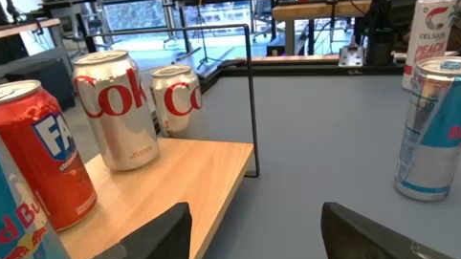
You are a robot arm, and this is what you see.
Query: Which direction, left or right, would the red can at pixel (21, 109) need to go to end up on the other side of the white-and-red can at pixel (106, 74) as seen by the camera?
Result: right
Query: From the viewpoint of someone looking back toward the camera, is the white-and-red can at pixel (106, 74) left of the red can at pixel (21, 109)?
Result: yes
